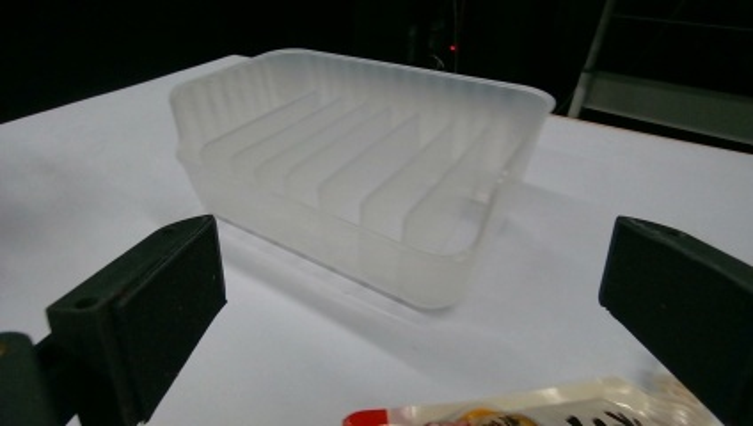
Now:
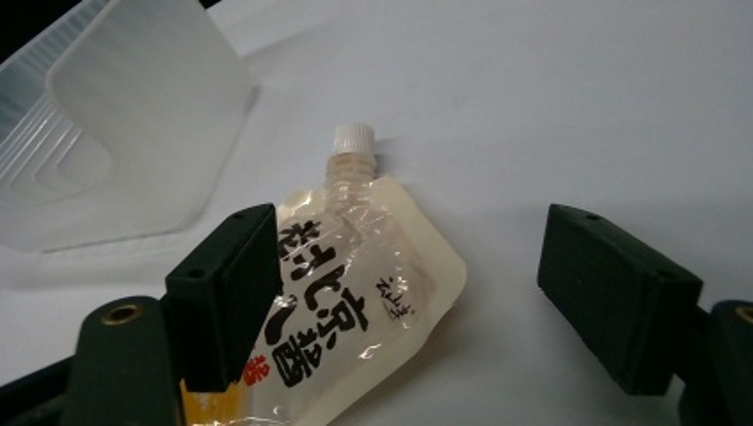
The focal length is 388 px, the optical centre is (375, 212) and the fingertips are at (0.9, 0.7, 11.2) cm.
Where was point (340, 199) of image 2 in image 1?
[677, 421]
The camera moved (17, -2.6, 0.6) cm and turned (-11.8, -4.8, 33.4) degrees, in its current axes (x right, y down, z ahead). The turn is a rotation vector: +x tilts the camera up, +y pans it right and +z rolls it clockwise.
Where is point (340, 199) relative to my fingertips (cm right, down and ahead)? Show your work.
Match in image 1: (677, 421)
Lens distortion: small
Without the rotation = (677, 421) rotated by (11.8, 4.8, -33.4) degrees = (765, 133)
Shift in x = 765 - 340 = 425 px
Pixels from centre = 765 - 375 = 390 px
Depth = (focal length · move right - pixels from centre · move ahead) / shift = (388 · 17 - 390 · 0.6) / 425 = (6596 - 234) / 425 = 6362 / 425 = 15.0 cm
Right of the camera = (x - centre x) · depth / focal length = (340 - 375) · 15.0 / 388 = -1.4 cm
Down from the camera = (y - centre y) · depth / focal length = (199 - 212) · 15.0 / 388 = -0.5 cm
Offset = (right, down, depth) - fingertips = (-1.4, -0.5, 15.0) - (0.9, 0.7, 11.2) = (-2.3, -1.2, 3.8) cm
Would closing now pinch that exact spot? no
